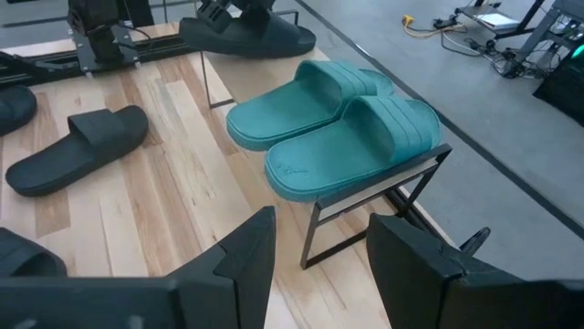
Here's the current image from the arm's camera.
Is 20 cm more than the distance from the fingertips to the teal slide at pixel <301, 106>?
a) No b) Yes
a)
